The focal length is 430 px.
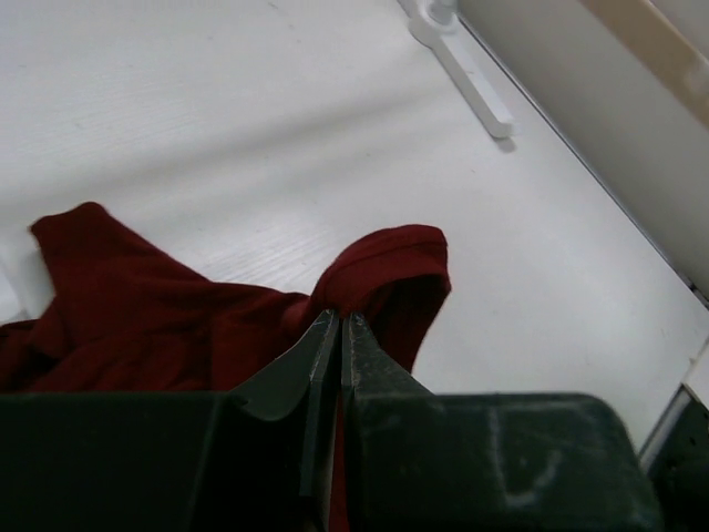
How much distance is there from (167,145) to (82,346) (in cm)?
18.4

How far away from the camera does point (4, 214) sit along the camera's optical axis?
0.286m

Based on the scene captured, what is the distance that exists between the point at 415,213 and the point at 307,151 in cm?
11.8

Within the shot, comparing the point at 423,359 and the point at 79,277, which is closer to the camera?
the point at 79,277

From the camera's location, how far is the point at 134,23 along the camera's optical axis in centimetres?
39.2

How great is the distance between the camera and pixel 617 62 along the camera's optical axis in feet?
1.740

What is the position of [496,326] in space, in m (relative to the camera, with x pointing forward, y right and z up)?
(0.398, 0.128, -0.050)

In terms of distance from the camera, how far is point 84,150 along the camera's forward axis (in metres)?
0.325

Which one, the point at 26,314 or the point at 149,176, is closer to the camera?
the point at 26,314

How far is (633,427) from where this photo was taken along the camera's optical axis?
0.406 metres

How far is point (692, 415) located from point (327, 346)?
0.486 m

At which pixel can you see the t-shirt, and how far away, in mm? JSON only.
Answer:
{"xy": [382, 261], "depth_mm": 163}

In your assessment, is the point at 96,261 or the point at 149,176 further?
the point at 149,176

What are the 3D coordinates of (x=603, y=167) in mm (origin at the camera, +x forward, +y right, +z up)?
(592, 338, 144)

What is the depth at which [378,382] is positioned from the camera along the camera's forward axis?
8.4 centimetres

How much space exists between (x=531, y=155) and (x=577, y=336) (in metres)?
0.227

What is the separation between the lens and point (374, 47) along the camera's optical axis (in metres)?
0.504

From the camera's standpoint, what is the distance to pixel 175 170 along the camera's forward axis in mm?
346
